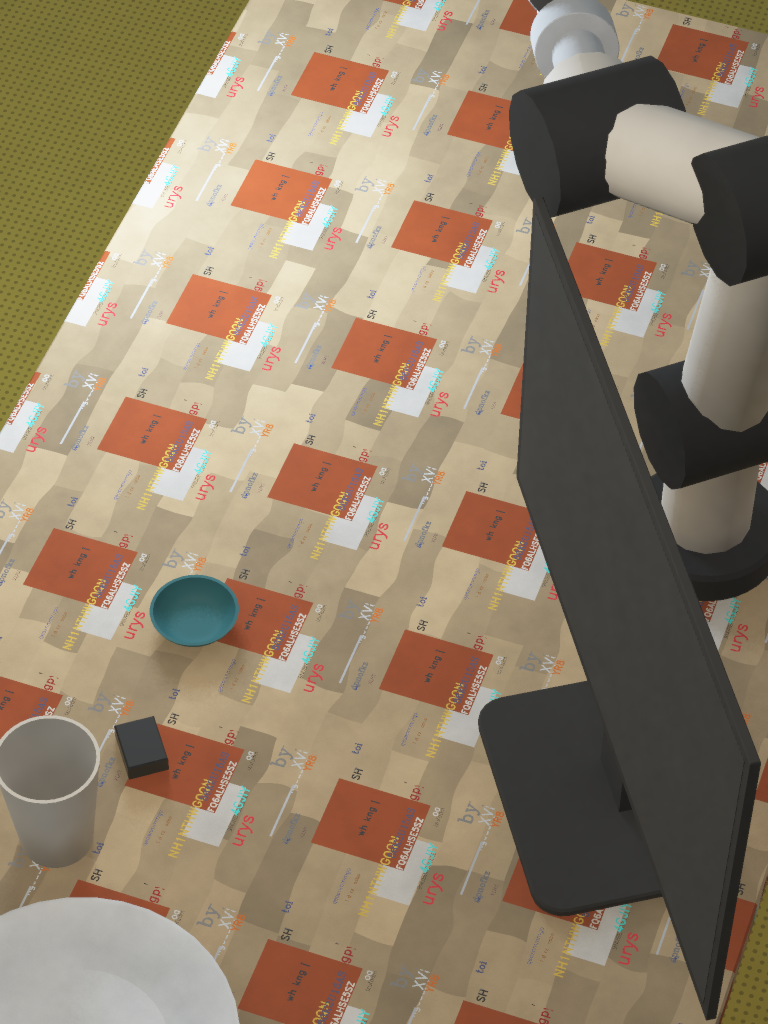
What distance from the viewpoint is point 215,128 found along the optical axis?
3.094 metres

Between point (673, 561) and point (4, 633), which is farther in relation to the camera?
point (4, 633)

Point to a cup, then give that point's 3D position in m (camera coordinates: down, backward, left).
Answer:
[51,787], at (0.228, -2.555, 0.275)

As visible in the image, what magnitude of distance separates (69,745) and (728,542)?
2.001ft

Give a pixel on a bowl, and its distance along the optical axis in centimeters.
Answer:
(194, 610), 270.5 centimeters

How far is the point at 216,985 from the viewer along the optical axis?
8.029ft

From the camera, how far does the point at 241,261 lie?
117.24 inches

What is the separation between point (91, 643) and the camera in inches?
105.77

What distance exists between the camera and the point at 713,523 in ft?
8.782

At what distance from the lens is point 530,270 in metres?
2.482

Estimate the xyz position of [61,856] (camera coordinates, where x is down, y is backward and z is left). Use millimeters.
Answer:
(281, -2525, 263)

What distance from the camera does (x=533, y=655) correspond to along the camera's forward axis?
8.797ft

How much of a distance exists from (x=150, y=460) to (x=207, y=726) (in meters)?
0.303

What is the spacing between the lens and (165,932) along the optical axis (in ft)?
8.131

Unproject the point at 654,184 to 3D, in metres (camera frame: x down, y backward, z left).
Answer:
(-0.253, -2.392, -0.209)

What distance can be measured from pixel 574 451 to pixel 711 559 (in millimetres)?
311

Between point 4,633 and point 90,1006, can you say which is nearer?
point 90,1006

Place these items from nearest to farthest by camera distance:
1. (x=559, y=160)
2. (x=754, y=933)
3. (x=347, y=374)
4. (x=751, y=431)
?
1. (x=559, y=160)
2. (x=751, y=431)
3. (x=347, y=374)
4. (x=754, y=933)

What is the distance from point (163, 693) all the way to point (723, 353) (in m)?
0.567
